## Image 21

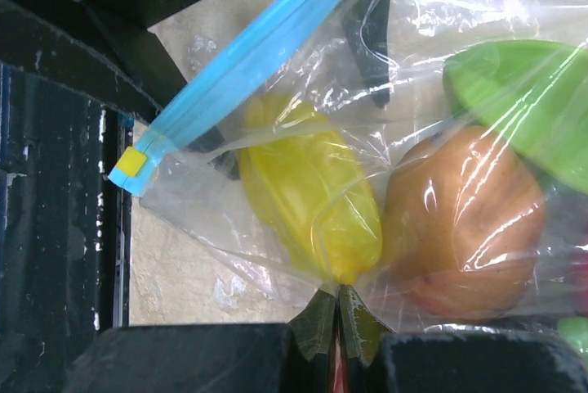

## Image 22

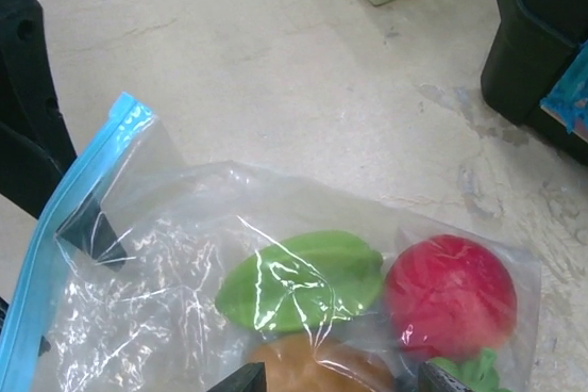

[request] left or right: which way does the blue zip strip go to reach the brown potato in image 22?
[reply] Right
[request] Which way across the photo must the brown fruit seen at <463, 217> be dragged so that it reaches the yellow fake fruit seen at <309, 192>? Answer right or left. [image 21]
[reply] Left
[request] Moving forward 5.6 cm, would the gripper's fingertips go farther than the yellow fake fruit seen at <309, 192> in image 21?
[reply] Yes
